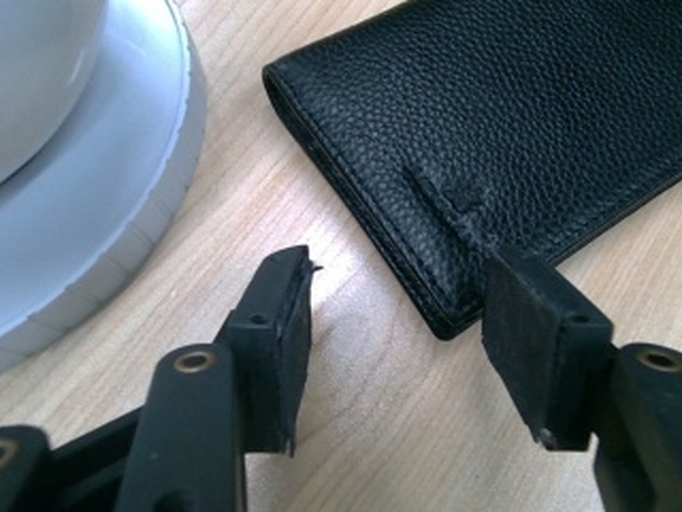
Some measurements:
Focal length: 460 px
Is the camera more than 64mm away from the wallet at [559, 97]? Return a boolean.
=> True
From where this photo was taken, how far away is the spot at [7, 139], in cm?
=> 9.1cm.
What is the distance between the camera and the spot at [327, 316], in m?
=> 0.124m.
